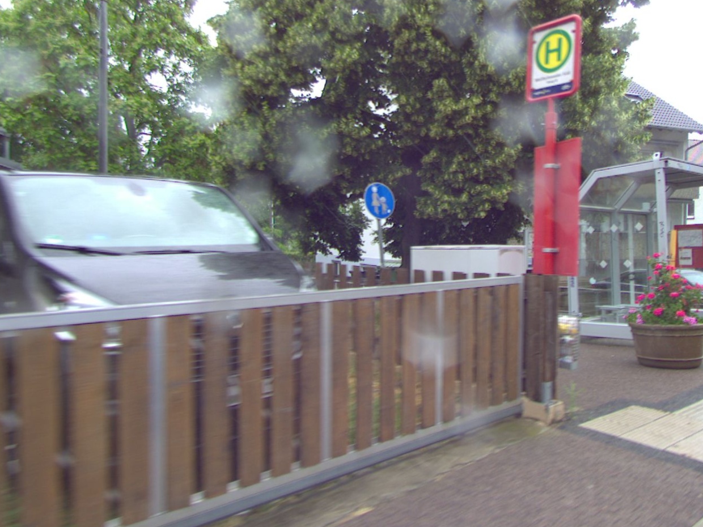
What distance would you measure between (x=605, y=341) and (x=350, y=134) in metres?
5.69

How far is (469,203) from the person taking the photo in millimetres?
10213

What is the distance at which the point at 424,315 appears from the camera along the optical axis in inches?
208

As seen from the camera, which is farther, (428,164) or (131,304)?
(428,164)

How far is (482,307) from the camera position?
3.86 meters

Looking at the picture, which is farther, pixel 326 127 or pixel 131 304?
pixel 326 127

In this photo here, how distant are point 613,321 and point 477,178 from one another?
4.65m

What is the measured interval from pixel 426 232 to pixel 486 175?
5.97 metres

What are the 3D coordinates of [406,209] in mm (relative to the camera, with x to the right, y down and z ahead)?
(1329, -1265, 13520)

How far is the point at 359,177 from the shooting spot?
37.6ft

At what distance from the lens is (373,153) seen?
11499 mm

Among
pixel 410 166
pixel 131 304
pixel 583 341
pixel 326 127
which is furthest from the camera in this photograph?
pixel 410 166

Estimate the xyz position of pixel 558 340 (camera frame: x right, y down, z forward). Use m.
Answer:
(3.14, 1.12, 8.50)

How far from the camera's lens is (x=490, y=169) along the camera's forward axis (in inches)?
401

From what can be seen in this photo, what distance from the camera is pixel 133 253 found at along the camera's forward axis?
2601mm

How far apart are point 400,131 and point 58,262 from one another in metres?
10.1

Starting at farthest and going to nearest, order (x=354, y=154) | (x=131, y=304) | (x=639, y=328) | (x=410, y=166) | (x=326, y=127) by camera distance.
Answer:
1. (x=410, y=166)
2. (x=354, y=154)
3. (x=326, y=127)
4. (x=639, y=328)
5. (x=131, y=304)

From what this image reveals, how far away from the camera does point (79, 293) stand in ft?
9.60

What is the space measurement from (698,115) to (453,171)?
23.5 m

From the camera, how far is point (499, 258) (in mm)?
4775

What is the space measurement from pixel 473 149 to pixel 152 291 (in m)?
8.37

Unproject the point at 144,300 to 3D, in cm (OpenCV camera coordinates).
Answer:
(-102, 17, 281)
